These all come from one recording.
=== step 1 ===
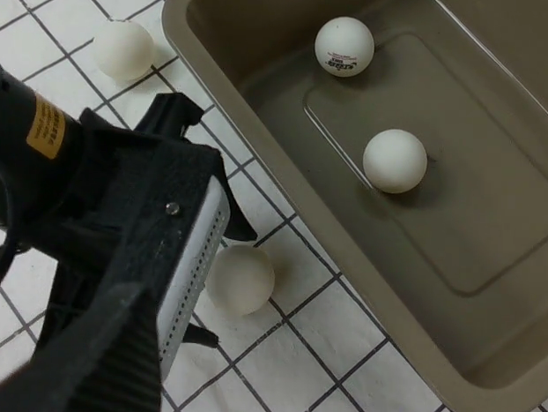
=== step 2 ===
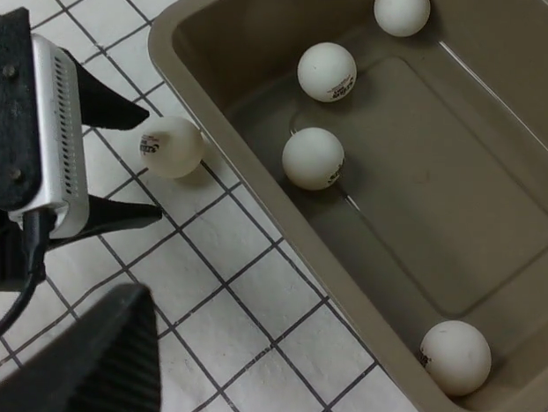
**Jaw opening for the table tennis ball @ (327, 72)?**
4.1 cm

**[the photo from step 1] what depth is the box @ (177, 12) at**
47.1 cm

